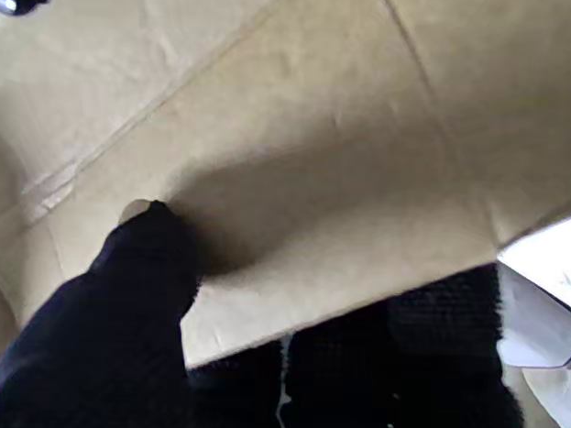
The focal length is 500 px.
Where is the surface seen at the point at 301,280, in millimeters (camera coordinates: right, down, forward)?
(3, 15, 112)

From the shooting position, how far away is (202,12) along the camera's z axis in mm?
116

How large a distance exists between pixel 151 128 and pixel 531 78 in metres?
0.085

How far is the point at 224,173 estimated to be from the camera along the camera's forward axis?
0.395ft

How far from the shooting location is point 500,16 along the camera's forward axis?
8.7cm

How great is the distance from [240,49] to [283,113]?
0.018 m

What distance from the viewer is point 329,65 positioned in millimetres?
104

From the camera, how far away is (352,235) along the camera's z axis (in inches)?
4.16

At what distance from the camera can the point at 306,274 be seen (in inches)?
4.39

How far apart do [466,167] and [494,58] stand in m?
0.018

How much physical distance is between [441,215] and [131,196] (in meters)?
0.083

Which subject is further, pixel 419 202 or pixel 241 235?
pixel 241 235

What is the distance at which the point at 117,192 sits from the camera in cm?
14.1

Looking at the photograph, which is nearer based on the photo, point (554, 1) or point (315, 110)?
point (554, 1)

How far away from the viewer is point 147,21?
0.122 meters

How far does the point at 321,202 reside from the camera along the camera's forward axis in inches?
4.28

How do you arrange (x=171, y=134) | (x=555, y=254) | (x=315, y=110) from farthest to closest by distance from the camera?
(x=555, y=254) > (x=171, y=134) > (x=315, y=110)

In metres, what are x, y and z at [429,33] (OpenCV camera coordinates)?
(0.024, -0.030, 0.093)

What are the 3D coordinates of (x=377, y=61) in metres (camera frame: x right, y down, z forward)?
(0.016, -0.028, 0.098)

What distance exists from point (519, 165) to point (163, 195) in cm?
8.2

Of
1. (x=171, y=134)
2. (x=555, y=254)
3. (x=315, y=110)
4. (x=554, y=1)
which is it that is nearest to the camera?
(x=554, y=1)
